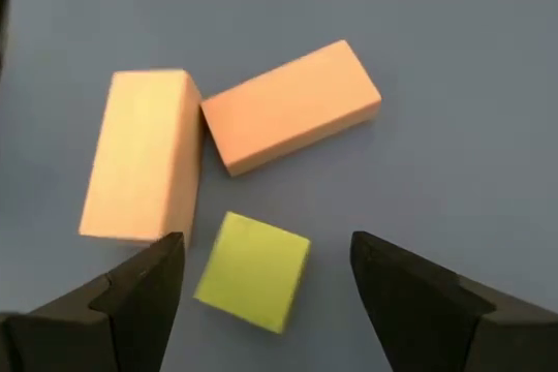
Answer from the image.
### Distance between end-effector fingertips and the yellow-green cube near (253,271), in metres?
Close to 0.015 m.

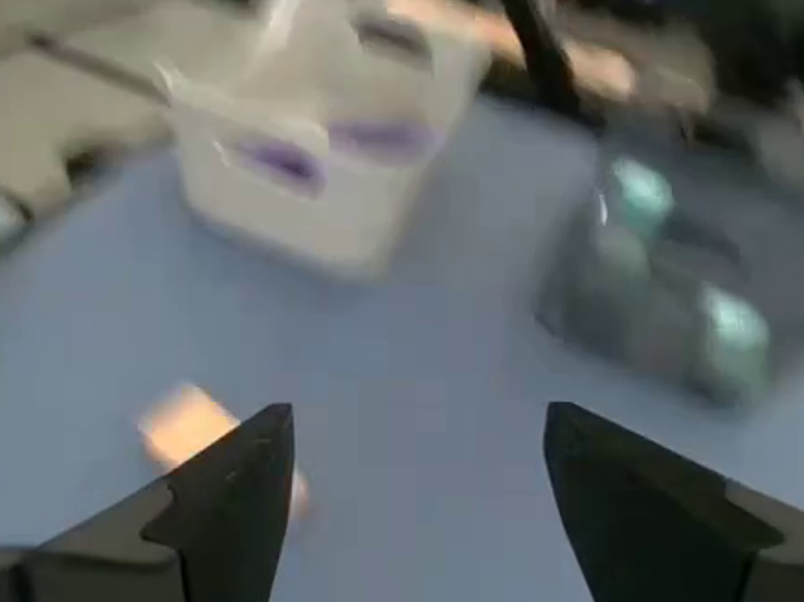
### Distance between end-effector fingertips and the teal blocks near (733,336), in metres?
Close to 0.240 m.

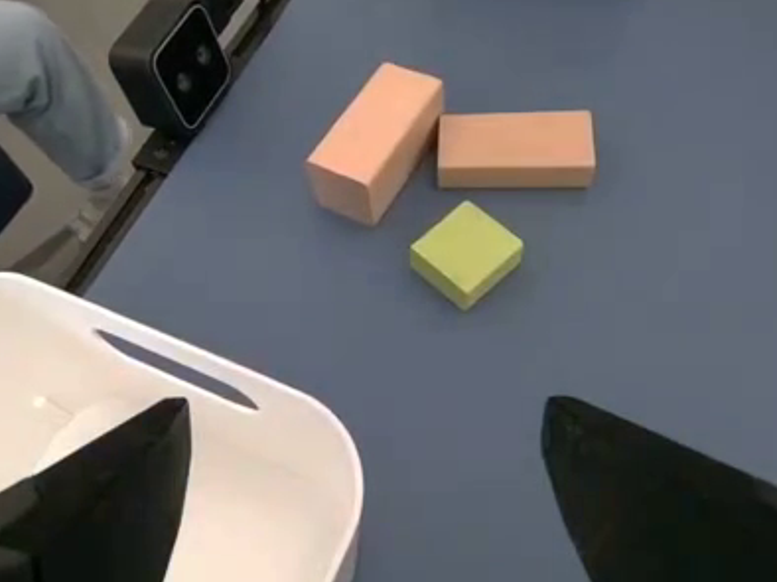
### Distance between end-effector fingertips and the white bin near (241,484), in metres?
Close to 0.124 m.

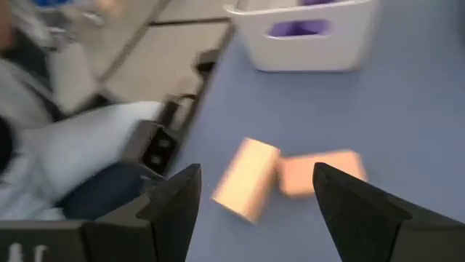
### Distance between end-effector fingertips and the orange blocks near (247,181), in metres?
Close to 0.075 m.

